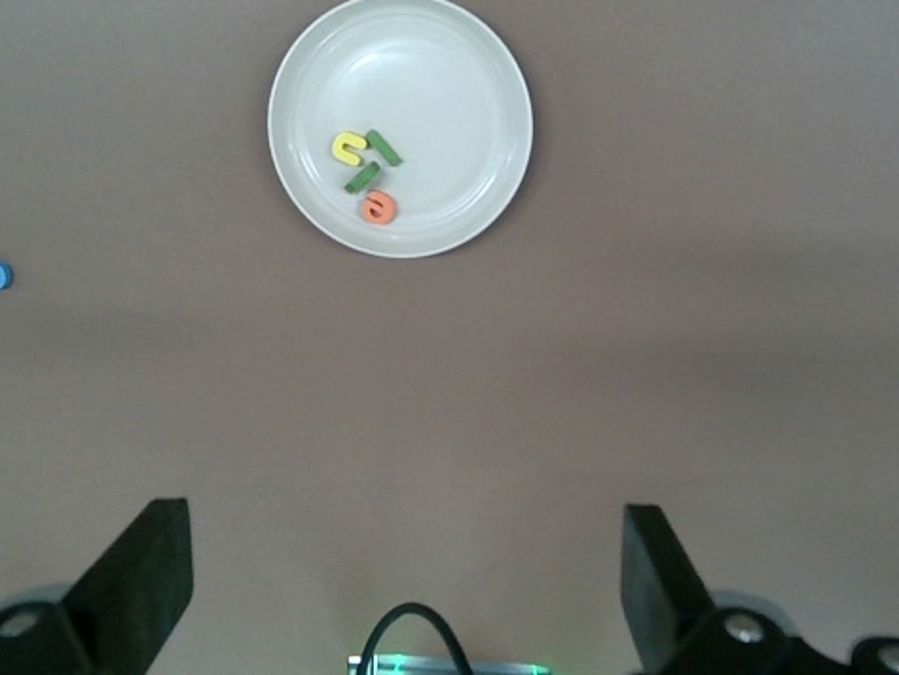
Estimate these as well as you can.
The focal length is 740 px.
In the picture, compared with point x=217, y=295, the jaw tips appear lower.
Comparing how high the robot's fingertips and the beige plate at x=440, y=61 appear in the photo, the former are lower.
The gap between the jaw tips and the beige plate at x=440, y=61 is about 17.5 in.
